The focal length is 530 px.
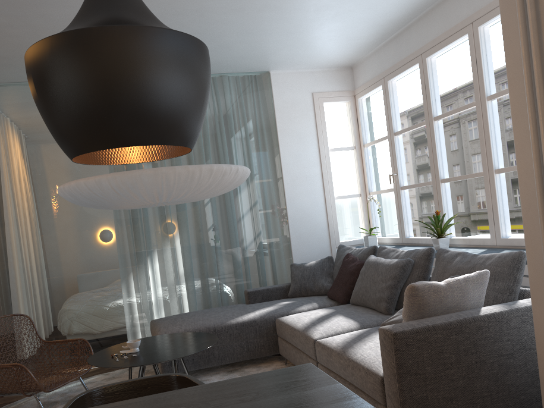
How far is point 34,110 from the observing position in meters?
5.04

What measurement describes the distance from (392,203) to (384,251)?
2668 centimetres

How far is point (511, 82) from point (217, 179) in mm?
2044

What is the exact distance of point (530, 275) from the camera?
227cm

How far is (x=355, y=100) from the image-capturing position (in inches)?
233

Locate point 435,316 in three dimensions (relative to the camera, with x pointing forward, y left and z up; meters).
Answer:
(2.59, -0.81, -0.56)

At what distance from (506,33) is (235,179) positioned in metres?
2.12

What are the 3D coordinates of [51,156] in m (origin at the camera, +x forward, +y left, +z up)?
(5.05, 2.10, 0.45)

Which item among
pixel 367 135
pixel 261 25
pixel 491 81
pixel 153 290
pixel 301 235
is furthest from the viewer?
pixel 367 135

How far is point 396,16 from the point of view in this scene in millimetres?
4527

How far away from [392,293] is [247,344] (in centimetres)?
129

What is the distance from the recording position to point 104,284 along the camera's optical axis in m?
5.10

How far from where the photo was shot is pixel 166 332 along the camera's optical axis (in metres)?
4.22

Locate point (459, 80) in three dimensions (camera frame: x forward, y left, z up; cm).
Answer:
(2714, -957, 627)

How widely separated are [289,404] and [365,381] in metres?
1.26

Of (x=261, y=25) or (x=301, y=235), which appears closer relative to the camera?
(x=261, y=25)

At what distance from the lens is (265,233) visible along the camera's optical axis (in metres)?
5.56

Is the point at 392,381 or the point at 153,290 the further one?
the point at 153,290

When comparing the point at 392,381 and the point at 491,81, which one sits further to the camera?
the point at 491,81

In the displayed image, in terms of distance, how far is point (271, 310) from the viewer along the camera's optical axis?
4536 mm

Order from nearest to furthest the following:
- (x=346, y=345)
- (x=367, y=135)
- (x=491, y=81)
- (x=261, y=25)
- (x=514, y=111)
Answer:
(x=514, y=111)
(x=346, y=345)
(x=261, y=25)
(x=491, y=81)
(x=367, y=135)

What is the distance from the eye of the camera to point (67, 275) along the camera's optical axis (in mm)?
5017

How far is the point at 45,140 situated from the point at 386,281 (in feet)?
11.2
